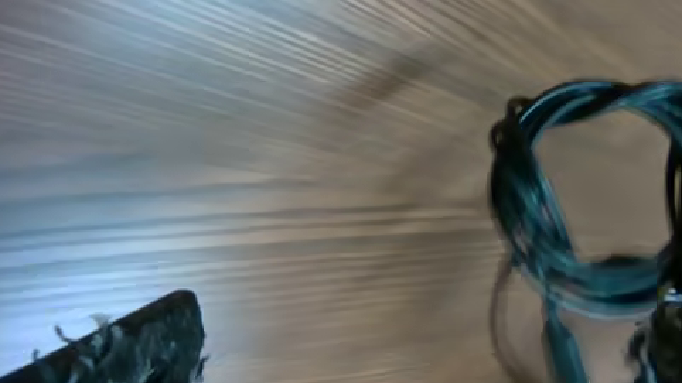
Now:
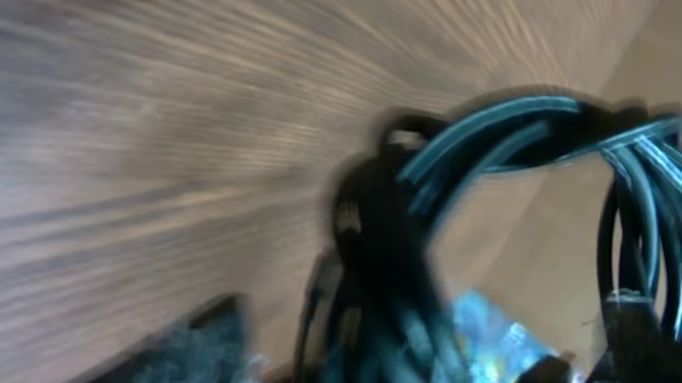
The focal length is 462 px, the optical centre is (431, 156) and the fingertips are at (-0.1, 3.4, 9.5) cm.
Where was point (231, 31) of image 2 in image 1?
[439, 108]
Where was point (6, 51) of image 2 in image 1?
[347, 121]
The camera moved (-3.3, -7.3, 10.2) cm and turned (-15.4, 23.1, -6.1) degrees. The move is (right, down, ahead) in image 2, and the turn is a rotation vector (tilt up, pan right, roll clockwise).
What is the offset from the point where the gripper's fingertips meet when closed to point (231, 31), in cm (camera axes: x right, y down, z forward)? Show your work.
Match in image 1: (439, 108)
Lens distortion: small
With the camera's turn undone = (439, 108) rotated by (15.4, -23.1, 6.1) degrees = (249, -45)
Disparity in y = -45 - 31 = -76 px
Pixels from centre = -45 - 156 = -201 px
Depth = (focal length * move down - pixels from centre * move ahead) / disparity = (462 * (-7.3) - (-201) * 10.2) / (-76) = (-3372.6 - (-2050.2)) / (-76) = -1322.4 / (-76) = 17.4 cm
Right of the camera = (x - centre x) * depth / focal length = (231 - 431) * 17.4 / 462 = -7.5 cm
Down from the camera = (y - centre y) * depth / focal length = (31 - 156) * 17.4 / 462 = -4.7 cm
From the fingertips = (right, down, depth) - fingertips = (-7.5, -4.7, 17.4) - (-0.1, 3.4, 9.5) = (-7.4, -8.1, 7.9) cm
Is that point where the fingertips would close? no
